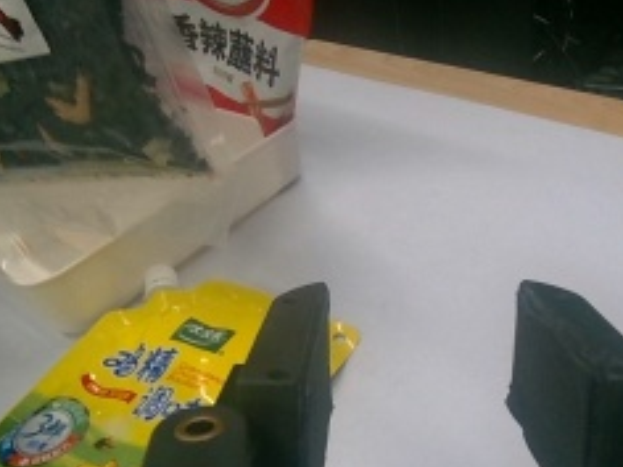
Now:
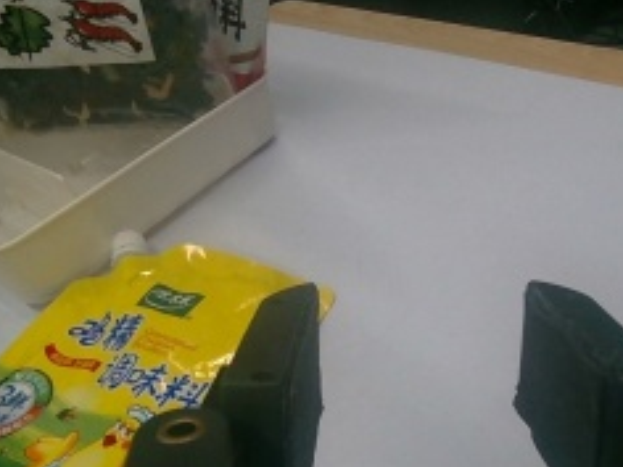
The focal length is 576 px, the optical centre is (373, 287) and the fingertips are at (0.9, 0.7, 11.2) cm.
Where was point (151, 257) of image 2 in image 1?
[183, 291]
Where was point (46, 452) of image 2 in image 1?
out of view
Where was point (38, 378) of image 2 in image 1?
[75, 407]
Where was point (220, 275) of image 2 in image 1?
[249, 311]
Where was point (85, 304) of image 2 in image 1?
[119, 335]
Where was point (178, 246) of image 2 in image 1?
[208, 281]
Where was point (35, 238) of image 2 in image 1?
[74, 270]
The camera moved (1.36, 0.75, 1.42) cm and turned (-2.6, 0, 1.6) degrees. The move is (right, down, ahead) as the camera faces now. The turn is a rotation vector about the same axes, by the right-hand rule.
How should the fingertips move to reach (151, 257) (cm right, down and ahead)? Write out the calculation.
In image 1: (183, 291)
Lens distortion: small
Without the rotation = (183, 291) rotated by (2.6, 0, -1.6) degrees = (183, 270)
Shift in x = 183 - 151 = 32 px
Pixels from centre = 183 - 373 = -190 px
Depth = (focal length · move right - pixels from centre · move ahead) / shift = (576 · 1.36 - (-190) · 1.42) / 32 = (783.36 - (-269.8)) / 32 = 1053.16 / 32 = 32.9 cm
Right of the camera = (x - centre x) · depth / focal length = (151 - 373) · 32.9 / 576 = -12.7 cm
Down from the camera = (y - centre y) · depth / focal length = (257 - 287) · 32.9 / 576 = -1.7 cm
From the fingertips = (right, down, depth) - fingertips = (-12.7, -1.7, 32.9) - (0.9, 0.7, 11.2) = (-13.6, -2.4, 21.7) cm
If I closed now, would that point be between the fingertips? no
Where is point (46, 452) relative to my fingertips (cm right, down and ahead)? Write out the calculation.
In image 1: out of view, so can't triangulate
Depth by eye ≈ 24.1 cm
Right of the camera ≈ -13.8 cm
Down from the camera ≈ 7.0 cm
From the fingertips = (right, down, depth) - fingertips = (-13.8, 7.0, 24.1) - (0.9, 0.7, 11.2) = (-14.7, 6.3, 12.9) cm
If I closed now, would that point be between the fingertips? no
